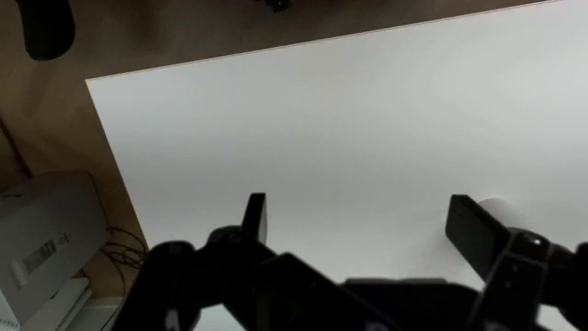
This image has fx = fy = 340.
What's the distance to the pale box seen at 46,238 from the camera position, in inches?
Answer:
47.4 in
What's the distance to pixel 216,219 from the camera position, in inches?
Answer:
22.8 in
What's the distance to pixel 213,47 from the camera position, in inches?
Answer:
46.4 in
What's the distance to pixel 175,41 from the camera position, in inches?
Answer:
46.5 in
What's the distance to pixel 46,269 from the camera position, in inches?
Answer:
47.1 in
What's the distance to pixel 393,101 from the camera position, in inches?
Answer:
18.8 in
